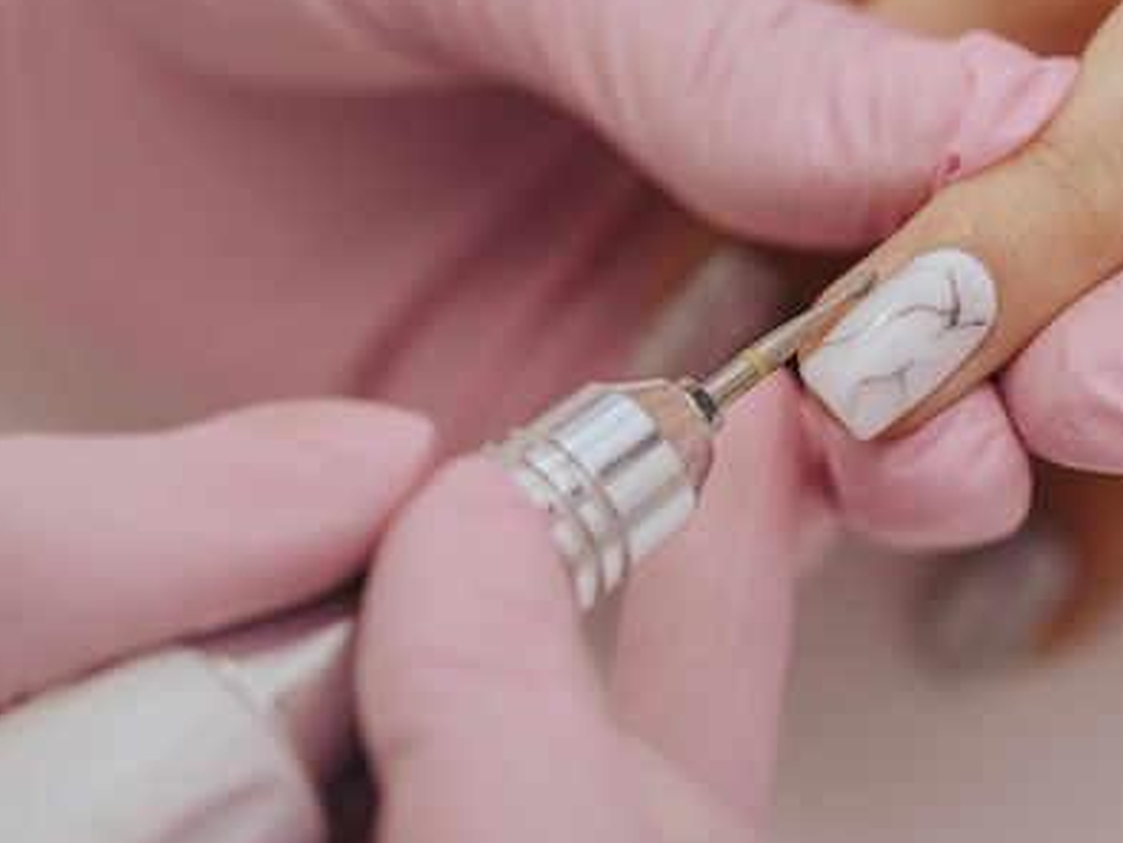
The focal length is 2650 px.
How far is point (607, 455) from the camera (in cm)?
19.6
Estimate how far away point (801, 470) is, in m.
0.226
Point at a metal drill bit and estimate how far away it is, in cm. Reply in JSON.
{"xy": [775, 350], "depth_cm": 20.5}
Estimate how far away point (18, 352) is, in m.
0.292
